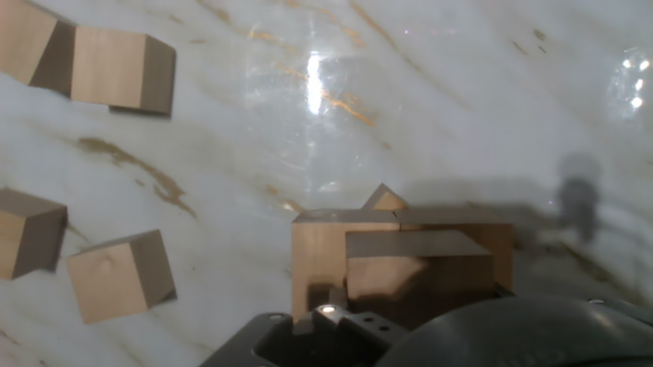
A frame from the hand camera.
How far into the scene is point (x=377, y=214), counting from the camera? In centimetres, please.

Around 27.6 centimetres.

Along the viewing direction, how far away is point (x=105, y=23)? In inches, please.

About 14.0 inches from the camera.

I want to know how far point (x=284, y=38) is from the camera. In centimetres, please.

About 35.1 centimetres from the camera.

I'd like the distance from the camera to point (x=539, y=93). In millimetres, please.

Around 345 millimetres.

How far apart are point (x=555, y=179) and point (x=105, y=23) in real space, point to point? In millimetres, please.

It's about 364 millimetres.

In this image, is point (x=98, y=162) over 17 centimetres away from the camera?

Yes

